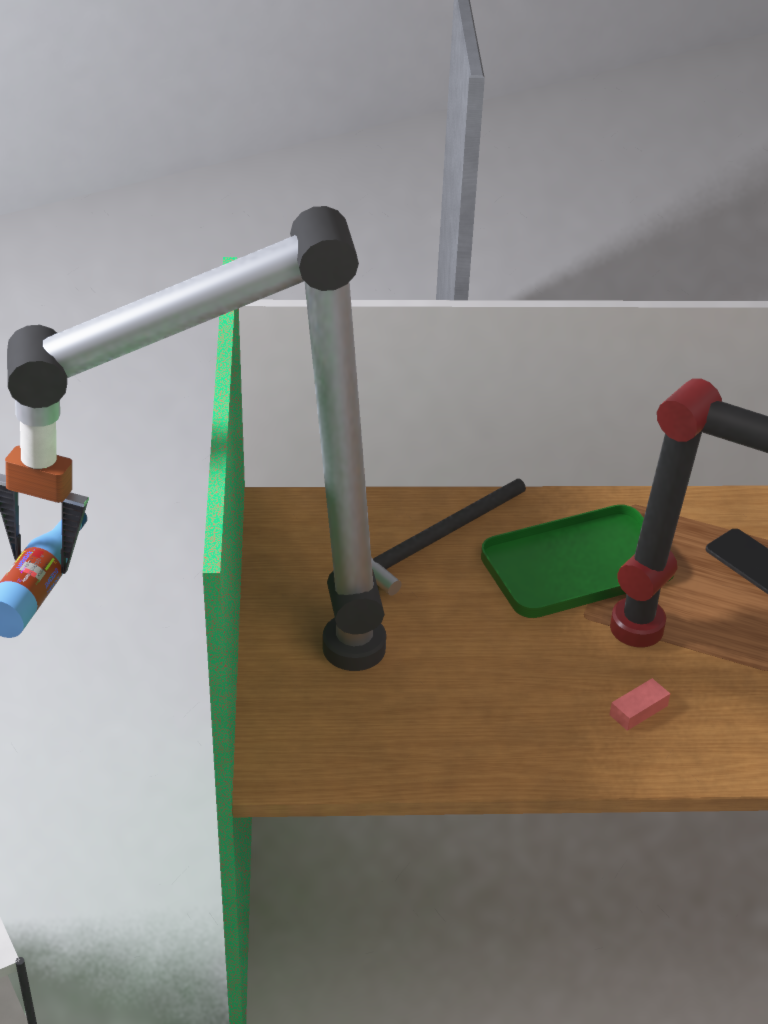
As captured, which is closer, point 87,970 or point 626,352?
point 87,970

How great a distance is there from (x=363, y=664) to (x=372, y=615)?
0.09 meters

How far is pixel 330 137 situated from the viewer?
486.0cm

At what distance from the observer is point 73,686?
124.31 inches

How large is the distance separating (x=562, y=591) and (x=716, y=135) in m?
2.88

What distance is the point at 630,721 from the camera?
7.367ft

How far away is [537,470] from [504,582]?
0.63 metres

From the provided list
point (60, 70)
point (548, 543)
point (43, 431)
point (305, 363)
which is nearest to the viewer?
point (43, 431)

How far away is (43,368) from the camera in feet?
6.28

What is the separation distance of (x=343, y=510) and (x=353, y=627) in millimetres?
208

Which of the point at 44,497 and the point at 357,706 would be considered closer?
the point at 44,497

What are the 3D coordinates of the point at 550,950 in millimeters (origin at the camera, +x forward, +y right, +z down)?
(2737, 280, 738)

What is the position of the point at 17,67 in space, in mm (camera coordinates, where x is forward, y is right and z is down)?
(4238, -955, -1159)

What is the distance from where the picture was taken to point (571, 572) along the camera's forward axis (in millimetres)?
2491

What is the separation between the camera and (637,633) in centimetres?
235.5

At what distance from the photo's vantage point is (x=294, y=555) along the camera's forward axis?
2.51 metres

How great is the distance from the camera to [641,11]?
517.6 centimetres

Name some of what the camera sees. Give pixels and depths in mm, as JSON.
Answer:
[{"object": "hammer", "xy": [438, 533], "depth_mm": 2525}, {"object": "bottle", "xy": [30, 581], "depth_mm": 2078}]
